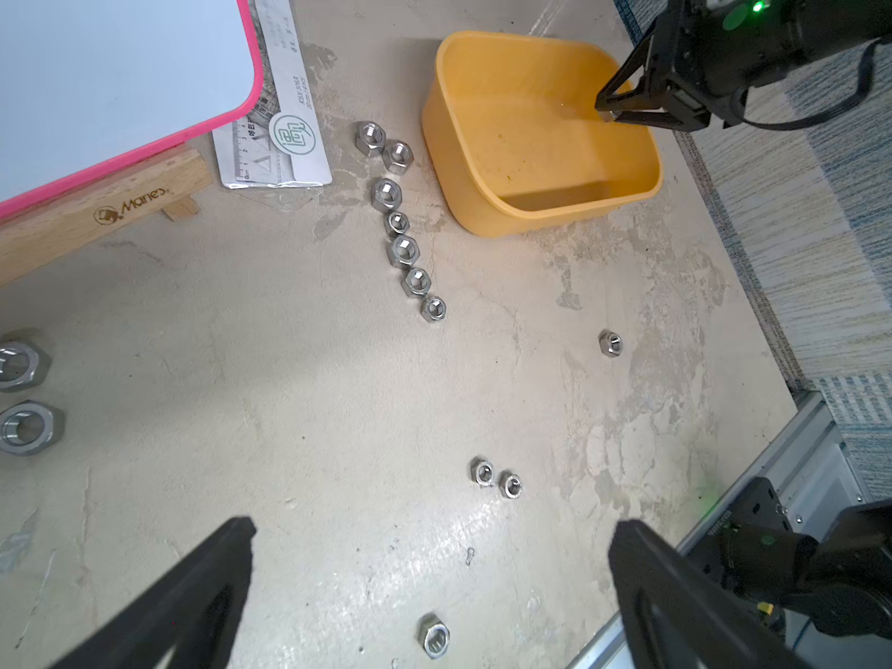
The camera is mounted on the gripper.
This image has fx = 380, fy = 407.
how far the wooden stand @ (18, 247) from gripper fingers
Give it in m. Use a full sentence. The straight-line distance between the gripper tips and the wooden stand @ (18, 247) is 0.221m.
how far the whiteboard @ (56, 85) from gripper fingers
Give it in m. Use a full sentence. The straight-line distance between the gripper tips and the whiteboard @ (56, 85) is 0.235m.
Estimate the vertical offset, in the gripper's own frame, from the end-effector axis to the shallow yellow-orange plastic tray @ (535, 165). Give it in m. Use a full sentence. The TCP, moving up or down in the gripper's frame to center on the shallow yellow-orange plastic tray @ (535, 165), needs to go 0.051m up.
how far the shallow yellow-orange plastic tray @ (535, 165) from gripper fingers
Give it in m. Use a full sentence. The straight-line distance between the gripper tips and the shallow yellow-orange plastic tray @ (535, 165) is 0.376m.
